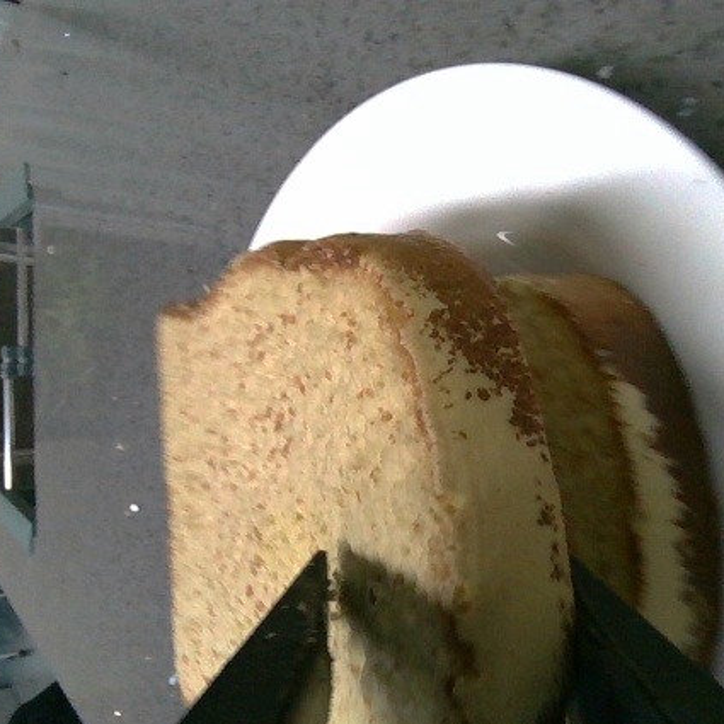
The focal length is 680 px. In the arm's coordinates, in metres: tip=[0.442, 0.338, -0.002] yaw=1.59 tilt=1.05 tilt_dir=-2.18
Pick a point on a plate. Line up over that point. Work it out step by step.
Plate: at (530, 166)
Spot straight below the gripper: (423, 569)
Error right in the picture: about -0.012 m, ignoring height (the point only appears right of the landing spot because of the viewpoint)
Error up in the picture: about 0.072 m
Picture right, in the arm's axes = (cos(yaw), sin(yaw)) = (cos(1.59), sin(1.59)) = (-0.019, 1.000)
Picture up, in the arm's axes = (-sin(yaw), cos(yaw)) = (-1.000, -0.019)
Move = error right * picture right + error up * picture up = -0.012 * (-0.019, 1.000) + 0.072 * (-1.000, -0.019) = (-0.072, -0.013) m
New position = tip + move = (0.442, 0.338) + (-0.072, -0.013) = (0.370, 0.325) m
Length of the move = sqrt((-0.072)^2 + (-0.013)^2) = 0.073 m
Lined up before the move (within 0.02 m)? 0.073 >= 0.02, so no
